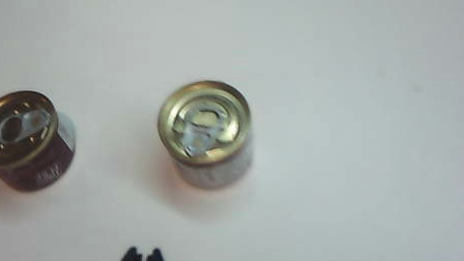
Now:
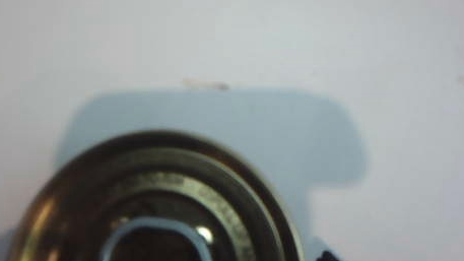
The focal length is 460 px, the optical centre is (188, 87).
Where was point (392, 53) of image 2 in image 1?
[295, 69]
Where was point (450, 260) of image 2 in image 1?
[313, 136]
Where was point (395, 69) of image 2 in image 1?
[295, 75]
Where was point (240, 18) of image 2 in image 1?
[234, 60]
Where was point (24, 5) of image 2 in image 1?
[142, 59]
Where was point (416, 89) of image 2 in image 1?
[303, 81]
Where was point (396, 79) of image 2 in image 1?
[296, 78]
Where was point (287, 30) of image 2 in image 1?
[253, 63]
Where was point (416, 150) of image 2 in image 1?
[302, 102]
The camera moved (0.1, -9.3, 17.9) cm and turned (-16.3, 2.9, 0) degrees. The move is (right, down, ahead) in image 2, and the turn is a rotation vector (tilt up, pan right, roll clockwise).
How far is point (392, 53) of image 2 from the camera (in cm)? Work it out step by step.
Same point in image 1: (295, 69)
Lens distortion: small
With the camera's turn undone = (295, 69) rotated by (16.3, -2.9, 0) degrees = (276, -66)
Disparity in y = -66 - 53 = -119 px
Pixels from centre = -66 - 87 = -153 px
Depth = (focal length * move down - pixels from centre * move ahead) / disparity = (460 * (-9.3) - (-153) * 17.9) / (-119) = (-4278 - (-2738.7)) / (-119) = -1539.3 / (-119) = 12.9 cm
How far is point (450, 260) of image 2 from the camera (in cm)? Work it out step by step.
Same point in image 1: (313, 136)
Lens distortion: small
With the camera's turn undone = (313, 136) rotated by (16.3, -2.9, 0) degrees = (289, 4)
Disparity in y = 4 - 260 = -256 px
Pixels from centre = 4 - 87 = -83 px
Depth = (focal length * move down - pixels from centre * move ahead) / disparity = (460 * (-9.3) - (-83) * 17.9) / (-256) = (-4278 - (-1485.7)) / (-256) = -2792.3 / (-256) = 10.9 cm
